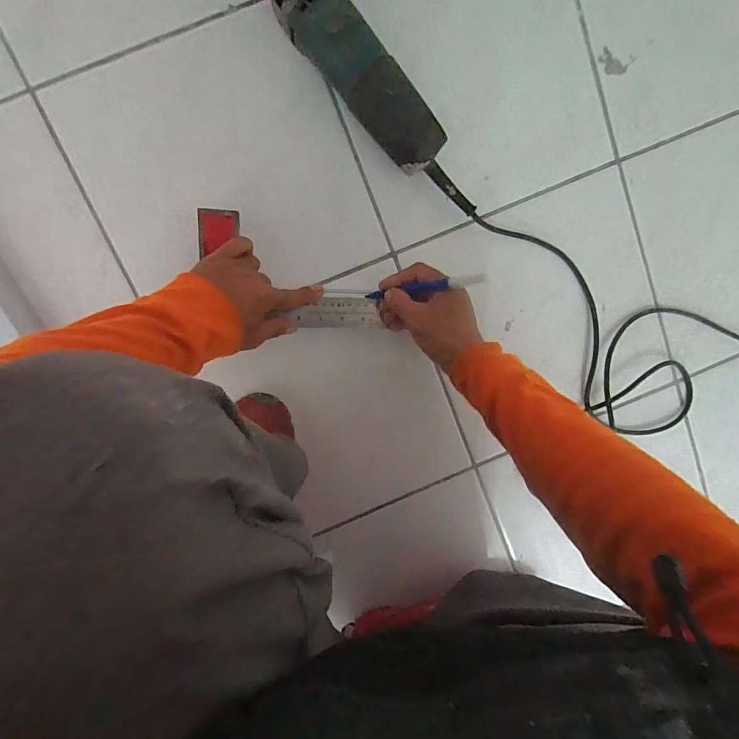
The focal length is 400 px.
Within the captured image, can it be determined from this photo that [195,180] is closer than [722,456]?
Yes

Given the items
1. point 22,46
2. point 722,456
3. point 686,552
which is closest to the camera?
point 686,552

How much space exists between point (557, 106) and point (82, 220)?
0.566 m

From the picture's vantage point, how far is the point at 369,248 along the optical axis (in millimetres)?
488

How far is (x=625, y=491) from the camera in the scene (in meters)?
0.265

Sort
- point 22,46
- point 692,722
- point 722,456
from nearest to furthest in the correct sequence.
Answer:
point 692,722 < point 22,46 < point 722,456

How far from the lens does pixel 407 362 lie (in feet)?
1.720

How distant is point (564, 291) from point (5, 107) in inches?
26.15

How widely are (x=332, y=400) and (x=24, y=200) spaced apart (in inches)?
16.09

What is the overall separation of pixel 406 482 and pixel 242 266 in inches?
13.17

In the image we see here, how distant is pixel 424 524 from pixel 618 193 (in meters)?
0.484

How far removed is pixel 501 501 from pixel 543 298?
0.296 metres

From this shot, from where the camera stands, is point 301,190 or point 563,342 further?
point 563,342

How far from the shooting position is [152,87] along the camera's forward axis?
43.6cm

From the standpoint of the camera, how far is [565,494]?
30.1cm

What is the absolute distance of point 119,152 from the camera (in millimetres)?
450

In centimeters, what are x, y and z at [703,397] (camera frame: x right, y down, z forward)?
(47.5, 4.0, 57.0)

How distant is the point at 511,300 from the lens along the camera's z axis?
0.513 meters

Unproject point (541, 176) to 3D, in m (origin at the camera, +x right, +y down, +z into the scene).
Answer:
(0.210, -0.234, 0.488)

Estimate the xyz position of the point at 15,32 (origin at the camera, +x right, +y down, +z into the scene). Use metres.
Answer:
(-0.372, -0.354, 0.421)

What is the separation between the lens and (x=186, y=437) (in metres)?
0.126

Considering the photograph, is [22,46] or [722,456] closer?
[22,46]

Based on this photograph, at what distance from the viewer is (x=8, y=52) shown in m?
0.423
